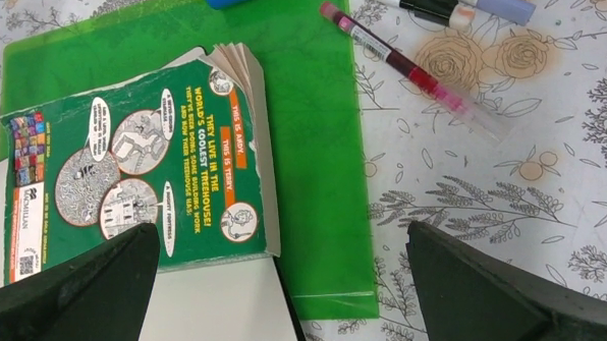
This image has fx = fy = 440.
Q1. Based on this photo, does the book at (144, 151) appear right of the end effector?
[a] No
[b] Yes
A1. a

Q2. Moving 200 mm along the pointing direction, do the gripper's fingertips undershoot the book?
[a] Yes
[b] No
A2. b

